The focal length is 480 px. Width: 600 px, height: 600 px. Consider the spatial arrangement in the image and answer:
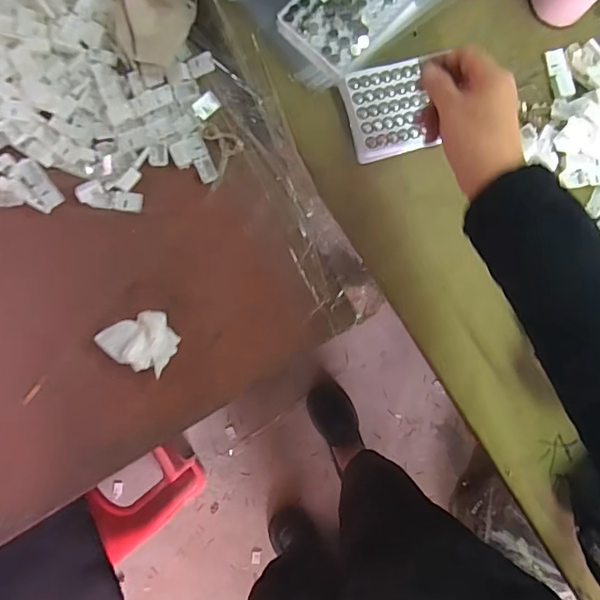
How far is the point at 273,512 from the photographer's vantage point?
120.9 cm

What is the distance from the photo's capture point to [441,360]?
1.626 ft

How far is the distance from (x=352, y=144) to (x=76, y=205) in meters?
0.303

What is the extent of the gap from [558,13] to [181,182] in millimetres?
453

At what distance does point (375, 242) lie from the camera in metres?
0.500

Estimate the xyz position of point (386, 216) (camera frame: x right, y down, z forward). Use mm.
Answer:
(92, -88, 499)

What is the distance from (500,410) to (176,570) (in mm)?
1025

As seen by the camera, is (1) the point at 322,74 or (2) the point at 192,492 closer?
(1) the point at 322,74

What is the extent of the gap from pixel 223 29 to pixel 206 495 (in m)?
1.041

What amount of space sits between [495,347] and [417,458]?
2.725 ft

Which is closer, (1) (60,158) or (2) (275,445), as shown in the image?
(1) (60,158)

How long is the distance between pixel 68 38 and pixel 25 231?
0.683ft

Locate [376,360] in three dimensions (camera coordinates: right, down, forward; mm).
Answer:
(195, 154, 1220)

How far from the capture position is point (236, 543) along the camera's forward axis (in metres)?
1.197

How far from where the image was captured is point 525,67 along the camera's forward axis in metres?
0.520

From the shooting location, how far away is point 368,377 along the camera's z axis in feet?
4.063

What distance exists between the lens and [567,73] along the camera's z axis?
506mm

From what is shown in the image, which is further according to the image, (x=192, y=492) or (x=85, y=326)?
(x=192, y=492)

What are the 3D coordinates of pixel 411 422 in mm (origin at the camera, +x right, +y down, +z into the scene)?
(285, 310, 1218)

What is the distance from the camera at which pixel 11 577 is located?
27.81 inches

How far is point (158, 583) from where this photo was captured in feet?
3.950
